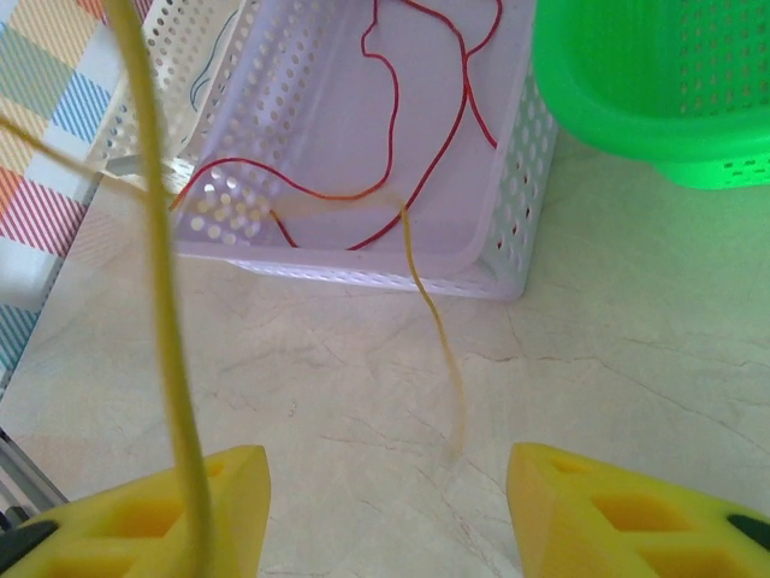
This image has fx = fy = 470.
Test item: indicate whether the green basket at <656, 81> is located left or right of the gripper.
Right.

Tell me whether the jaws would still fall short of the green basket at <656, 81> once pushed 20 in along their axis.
No.

